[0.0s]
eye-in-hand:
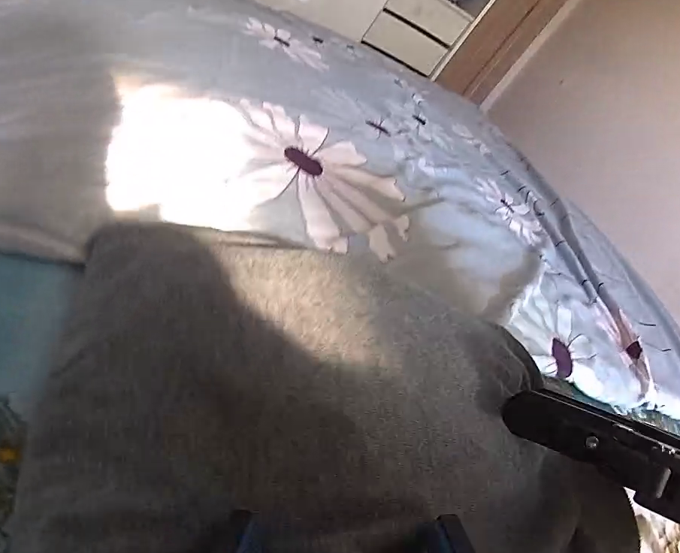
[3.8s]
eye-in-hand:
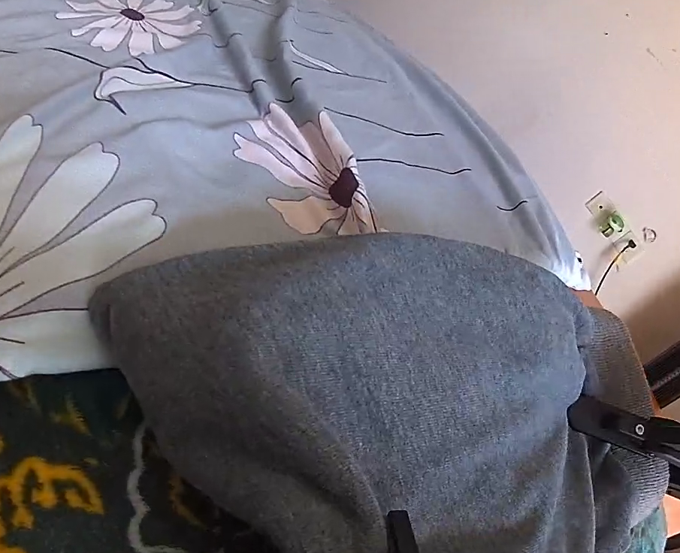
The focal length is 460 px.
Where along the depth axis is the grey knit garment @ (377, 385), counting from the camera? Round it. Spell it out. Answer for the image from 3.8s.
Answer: fourteen centimetres
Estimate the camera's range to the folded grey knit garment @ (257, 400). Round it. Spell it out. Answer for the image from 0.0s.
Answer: fourteen centimetres
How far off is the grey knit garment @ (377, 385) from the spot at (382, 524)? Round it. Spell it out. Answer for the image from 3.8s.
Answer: five centimetres
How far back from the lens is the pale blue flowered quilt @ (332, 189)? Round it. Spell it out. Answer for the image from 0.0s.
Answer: thirty-seven centimetres
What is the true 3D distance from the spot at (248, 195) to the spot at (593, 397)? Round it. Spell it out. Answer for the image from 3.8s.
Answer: twenty centimetres
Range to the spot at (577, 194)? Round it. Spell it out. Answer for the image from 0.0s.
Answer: two hundred thirty-eight centimetres
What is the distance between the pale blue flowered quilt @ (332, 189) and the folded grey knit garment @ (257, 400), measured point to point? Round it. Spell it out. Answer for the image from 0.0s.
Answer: twenty-five centimetres
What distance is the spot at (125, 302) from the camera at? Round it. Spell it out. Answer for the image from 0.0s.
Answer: sixteen centimetres
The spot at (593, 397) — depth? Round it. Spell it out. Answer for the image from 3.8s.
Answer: twenty-one centimetres
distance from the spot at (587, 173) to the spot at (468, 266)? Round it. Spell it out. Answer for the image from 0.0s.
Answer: two hundred forty-five centimetres
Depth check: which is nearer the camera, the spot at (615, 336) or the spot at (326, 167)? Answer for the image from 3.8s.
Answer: the spot at (615, 336)
